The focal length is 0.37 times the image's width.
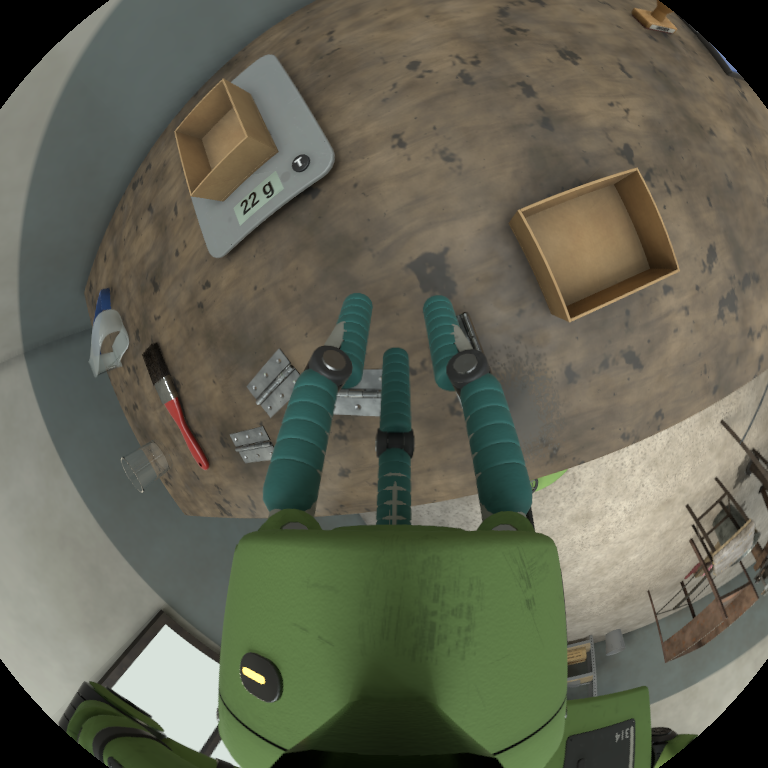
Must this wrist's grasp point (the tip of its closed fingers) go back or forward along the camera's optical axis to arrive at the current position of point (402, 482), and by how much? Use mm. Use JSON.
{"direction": "back", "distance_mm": 21}

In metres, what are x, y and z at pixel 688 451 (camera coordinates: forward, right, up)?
(0.886, 1.683, -0.373)

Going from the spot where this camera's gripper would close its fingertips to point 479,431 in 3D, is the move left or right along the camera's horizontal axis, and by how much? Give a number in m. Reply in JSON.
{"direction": "right", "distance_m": 0.019}

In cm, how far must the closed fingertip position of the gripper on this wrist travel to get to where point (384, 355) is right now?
2.1

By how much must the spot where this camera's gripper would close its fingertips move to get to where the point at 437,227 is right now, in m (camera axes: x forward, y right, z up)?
(0.071, 0.036, 0.103)

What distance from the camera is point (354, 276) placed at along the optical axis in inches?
9.15

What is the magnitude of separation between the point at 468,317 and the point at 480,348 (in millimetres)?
23

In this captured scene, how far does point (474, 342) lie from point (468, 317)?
0.037 meters

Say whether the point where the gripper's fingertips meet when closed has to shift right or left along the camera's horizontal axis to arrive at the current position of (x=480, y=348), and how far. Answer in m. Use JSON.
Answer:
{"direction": "right", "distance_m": 0.062}

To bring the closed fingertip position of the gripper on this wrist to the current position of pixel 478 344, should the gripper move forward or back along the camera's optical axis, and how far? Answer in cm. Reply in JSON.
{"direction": "forward", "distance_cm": 6.3}

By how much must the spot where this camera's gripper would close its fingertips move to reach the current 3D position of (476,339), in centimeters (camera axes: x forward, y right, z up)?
(6.2, 5.9, 1.0)

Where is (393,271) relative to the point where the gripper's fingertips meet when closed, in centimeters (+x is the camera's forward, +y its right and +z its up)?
(9.4, 0.2, 7.2)

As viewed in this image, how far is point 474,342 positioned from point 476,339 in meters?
0.030

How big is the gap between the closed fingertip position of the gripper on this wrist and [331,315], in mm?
141

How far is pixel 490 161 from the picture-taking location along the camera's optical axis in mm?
166

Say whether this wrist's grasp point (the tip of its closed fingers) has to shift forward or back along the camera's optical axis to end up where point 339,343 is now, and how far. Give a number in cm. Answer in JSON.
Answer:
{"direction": "back", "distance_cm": 3.0}

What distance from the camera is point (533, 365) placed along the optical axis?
0.215m

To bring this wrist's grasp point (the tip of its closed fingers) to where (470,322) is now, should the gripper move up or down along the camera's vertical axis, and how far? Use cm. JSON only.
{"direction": "up", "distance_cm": 2.2}

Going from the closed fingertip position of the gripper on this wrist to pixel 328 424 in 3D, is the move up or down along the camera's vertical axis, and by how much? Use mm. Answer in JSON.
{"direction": "down", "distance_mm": 32}

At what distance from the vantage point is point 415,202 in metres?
0.196
